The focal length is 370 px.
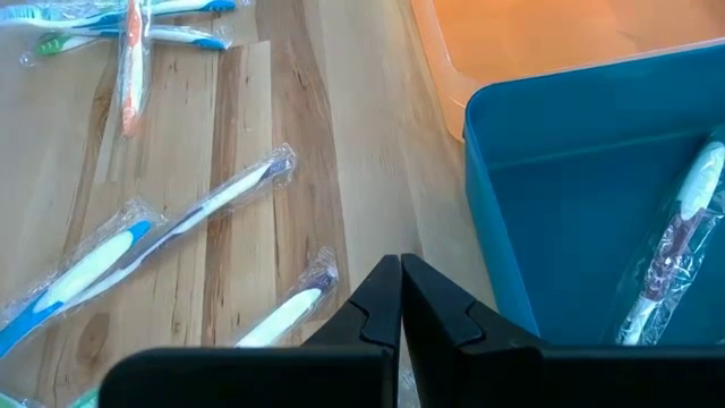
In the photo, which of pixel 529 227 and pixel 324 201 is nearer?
pixel 529 227

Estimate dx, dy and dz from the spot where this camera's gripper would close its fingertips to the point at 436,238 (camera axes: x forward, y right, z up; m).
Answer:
(0.105, 0.028, -0.001)

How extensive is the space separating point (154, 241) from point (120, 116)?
12.3 centimetres

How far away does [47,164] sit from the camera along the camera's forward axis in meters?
0.266

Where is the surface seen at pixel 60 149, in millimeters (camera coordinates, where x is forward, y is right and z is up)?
(272, -231, 41)

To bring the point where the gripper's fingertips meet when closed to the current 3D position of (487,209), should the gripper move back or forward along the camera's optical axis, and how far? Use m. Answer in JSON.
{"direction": "forward", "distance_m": 0.051}

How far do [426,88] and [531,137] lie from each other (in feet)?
0.286

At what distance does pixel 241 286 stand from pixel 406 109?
157mm

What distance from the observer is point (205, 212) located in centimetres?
22.9

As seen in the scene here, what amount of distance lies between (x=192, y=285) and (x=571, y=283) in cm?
21.3

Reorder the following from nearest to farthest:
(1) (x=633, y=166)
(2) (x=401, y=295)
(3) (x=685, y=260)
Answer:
(2) (x=401, y=295), (3) (x=685, y=260), (1) (x=633, y=166)

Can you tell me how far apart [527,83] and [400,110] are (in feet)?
0.324

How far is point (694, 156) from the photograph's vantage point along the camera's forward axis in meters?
0.216

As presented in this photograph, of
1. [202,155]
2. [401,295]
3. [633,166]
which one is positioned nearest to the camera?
[401,295]

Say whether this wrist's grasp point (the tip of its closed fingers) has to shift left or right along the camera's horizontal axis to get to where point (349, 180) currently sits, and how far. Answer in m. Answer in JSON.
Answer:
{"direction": "left", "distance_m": 0.024}

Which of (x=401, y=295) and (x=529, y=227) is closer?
(x=401, y=295)

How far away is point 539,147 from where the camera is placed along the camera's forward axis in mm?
217

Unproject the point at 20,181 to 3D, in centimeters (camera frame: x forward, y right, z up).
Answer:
(26.2, -25.1, 1.6)

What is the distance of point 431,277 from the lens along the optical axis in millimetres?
87

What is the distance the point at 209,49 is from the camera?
302 mm

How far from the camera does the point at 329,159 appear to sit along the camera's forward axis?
0.245 meters

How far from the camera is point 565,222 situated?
0.208 m

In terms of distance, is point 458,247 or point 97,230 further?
point 97,230

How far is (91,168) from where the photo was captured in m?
0.261

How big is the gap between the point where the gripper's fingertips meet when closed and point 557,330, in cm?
12.3

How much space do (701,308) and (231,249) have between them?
0.834 feet

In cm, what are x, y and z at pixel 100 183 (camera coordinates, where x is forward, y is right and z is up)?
(25.5, -18.9, 1.5)
